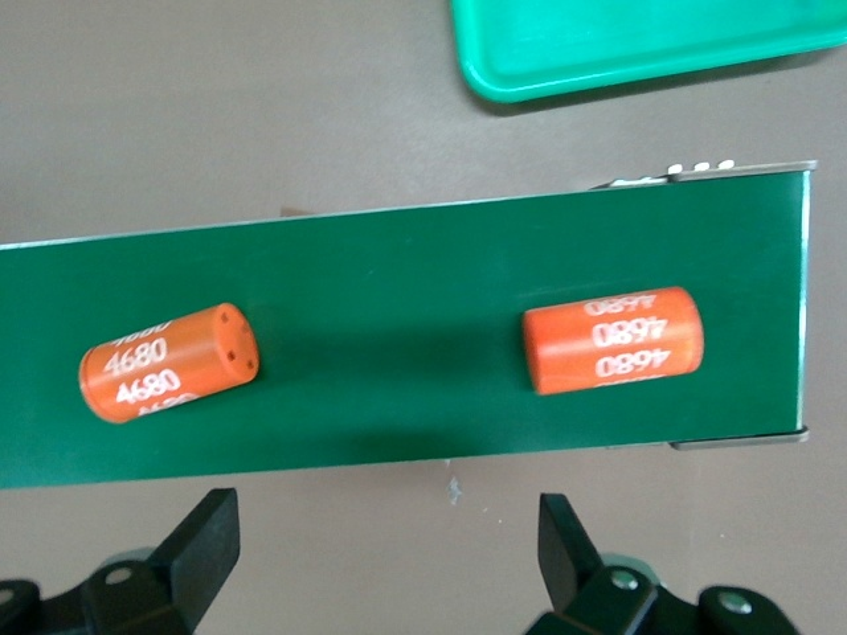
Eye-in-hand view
The green tray at (524, 49), when compared with the orange cylinder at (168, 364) in the photo, sits on the right.
Toward the orange cylinder, the green tray at (524, 49) must move in the image in this vertical direction: down.
